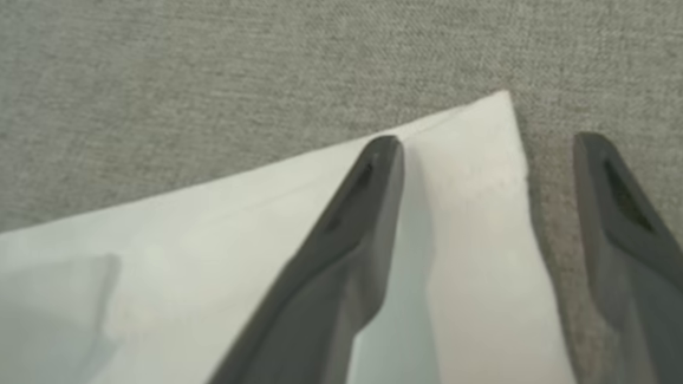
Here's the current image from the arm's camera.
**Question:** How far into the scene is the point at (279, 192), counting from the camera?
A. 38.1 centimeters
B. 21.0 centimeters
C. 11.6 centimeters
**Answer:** C

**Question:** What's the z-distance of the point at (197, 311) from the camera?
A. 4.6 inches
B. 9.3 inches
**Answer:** A

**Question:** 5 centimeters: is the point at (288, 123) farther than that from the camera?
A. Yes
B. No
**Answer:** A

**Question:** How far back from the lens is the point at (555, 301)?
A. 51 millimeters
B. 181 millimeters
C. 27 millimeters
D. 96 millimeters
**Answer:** D

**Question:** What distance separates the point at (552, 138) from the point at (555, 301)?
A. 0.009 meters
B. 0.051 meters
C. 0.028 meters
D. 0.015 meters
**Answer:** C

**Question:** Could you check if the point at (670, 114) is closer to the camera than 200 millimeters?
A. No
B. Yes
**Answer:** B

